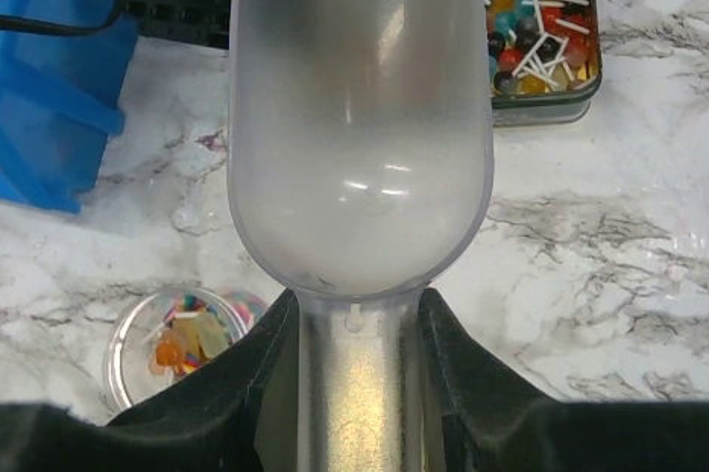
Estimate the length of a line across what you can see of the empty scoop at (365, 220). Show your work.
Actual size ≈ 5.2 cm
Endpoints: (234, 220), (482, 220)
Size in pixels = 482 - 234 = 248 px
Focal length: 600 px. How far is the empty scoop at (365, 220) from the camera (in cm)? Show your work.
Depth = focal length * actual size / size in pixels = 600 * 5.2 / 248 = 12.6 cm
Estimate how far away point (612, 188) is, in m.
0.347
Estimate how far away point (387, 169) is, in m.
0.124
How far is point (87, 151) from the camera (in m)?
0.390
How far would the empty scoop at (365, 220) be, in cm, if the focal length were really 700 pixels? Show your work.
Depth = focal length * actual size / size in pixels = 700 * 5.2 / 248 = 14.7 cm
